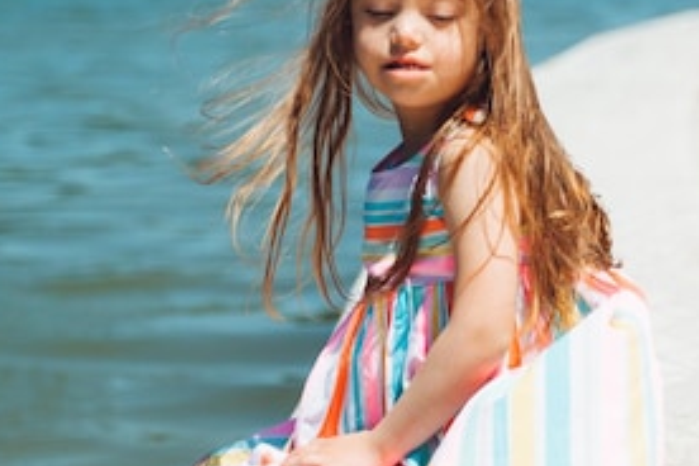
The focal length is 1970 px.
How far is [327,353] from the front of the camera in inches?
122

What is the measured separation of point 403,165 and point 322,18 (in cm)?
27

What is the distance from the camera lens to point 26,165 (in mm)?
10039

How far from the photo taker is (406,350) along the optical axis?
299cm

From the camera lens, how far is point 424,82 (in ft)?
9.81

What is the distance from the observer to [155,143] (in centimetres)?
1088

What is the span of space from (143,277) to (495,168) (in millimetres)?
4302

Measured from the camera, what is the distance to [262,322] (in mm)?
6317

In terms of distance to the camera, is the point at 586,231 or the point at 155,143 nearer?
the point at 586,231

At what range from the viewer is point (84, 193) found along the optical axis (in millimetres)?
9036

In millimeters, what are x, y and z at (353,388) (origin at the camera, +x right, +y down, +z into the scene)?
(6, 240, 3046)

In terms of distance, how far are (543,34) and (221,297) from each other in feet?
34.7

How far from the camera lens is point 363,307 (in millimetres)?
3044

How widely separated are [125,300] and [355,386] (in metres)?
3.77

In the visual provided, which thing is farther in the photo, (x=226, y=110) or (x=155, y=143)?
(x=155, y=143)

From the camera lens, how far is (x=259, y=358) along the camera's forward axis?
5865 mm

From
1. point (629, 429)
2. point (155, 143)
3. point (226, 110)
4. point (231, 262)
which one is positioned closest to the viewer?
point (629, 429)

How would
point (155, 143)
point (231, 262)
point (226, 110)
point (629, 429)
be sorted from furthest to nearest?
1. point (155, 143)
2. point (231, 262)
3. point (226, 110)
4. point (629, 429)

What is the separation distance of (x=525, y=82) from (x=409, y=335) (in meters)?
0.42

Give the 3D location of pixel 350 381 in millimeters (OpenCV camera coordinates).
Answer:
(2, 229, 3052)

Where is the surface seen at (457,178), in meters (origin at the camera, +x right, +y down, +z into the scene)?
(0.16, -0.08, 2.90)

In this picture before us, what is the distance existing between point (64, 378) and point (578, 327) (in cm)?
314

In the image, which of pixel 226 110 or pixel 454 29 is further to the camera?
pixel 226 110
